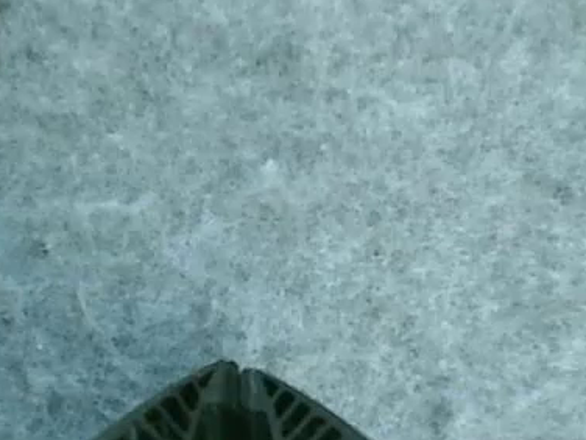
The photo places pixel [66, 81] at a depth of 15.9cm.
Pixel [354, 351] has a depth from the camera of 14.5cm.
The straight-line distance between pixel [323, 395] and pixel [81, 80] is 8.8cm.
